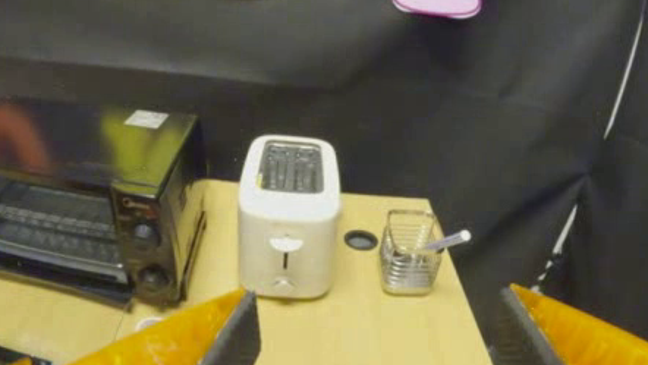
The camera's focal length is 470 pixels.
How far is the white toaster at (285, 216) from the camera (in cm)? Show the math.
True size ≈ 11.6 cm
Edges: (239, 216), (337, 216)
Apparent size = 337 - 239 = 98 px
Distance = focal length × true size / apparent size = 470 × 11.6 / 98 = 55.6 cm
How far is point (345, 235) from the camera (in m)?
0.719
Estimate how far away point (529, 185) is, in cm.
98.3
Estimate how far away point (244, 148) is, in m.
0.902
